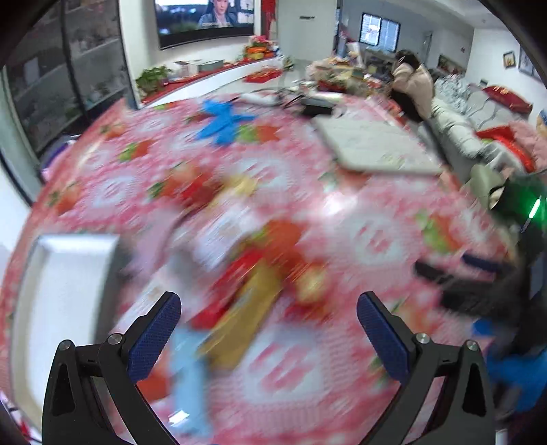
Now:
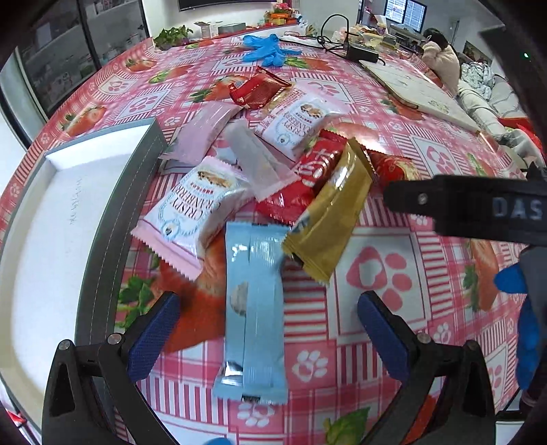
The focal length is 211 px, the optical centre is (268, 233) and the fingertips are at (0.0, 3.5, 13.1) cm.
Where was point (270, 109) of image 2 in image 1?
[200, 224]
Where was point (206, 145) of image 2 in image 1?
[155, 259]
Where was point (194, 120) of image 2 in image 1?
[148, 227]
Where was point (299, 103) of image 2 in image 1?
[218, 224]
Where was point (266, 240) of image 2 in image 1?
[194, 342]
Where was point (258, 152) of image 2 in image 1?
[188, 273]
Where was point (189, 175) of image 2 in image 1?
[144, 290]
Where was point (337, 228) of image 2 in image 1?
[239, 338]
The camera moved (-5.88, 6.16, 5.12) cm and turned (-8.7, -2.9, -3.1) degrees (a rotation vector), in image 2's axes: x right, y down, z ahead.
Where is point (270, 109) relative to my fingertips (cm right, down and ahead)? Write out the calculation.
Match in image 1: (200, 224)
Lens distortion: too large to triangulate
Depth ≈ 15.6 cm
Right of the camera ≈ 0.1 cm
Down from the camera ≈ -10.6 cm
From the fingertips = (right, down, depth) − fingertips = (0.1, -10.6, 15.6) − (0.0, 3.5, 13.1) = (0.1, -14.1, 2.5) cm
Would closing now pinch that exact spot? no
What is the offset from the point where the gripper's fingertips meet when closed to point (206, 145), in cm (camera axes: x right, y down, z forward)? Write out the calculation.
Match in image 1: (155, 259)
Lens distortion: too large to triangulate
Depth ≈ 15.1 cm
Right of the camera ≈ -4.9 cm
Down from the camera ≈ -7.0 cm
From the fingertips = (right, down, depth) − fingertips = (-4.9, -7.0, 15.1) − (0.0, 3.5, 13.1) = (-4.9, -10.5, 2.0) cm
Would closing now pinch that exact spot? no
